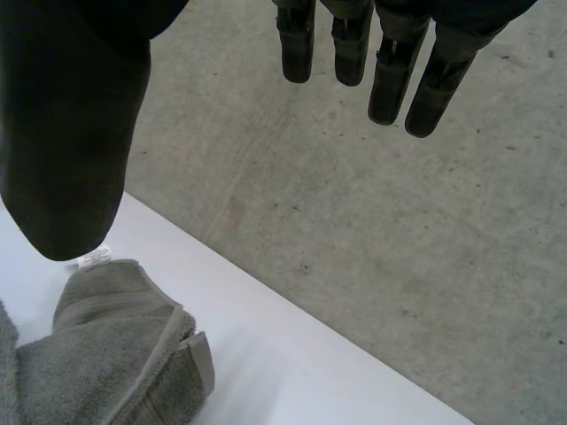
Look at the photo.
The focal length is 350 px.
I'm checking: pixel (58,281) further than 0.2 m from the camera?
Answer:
yep
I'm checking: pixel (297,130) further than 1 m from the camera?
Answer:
nope
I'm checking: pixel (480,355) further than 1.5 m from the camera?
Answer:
nope
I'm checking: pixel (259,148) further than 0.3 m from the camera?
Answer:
yep
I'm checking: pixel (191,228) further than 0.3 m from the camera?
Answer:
yep
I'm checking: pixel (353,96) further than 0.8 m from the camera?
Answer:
nope
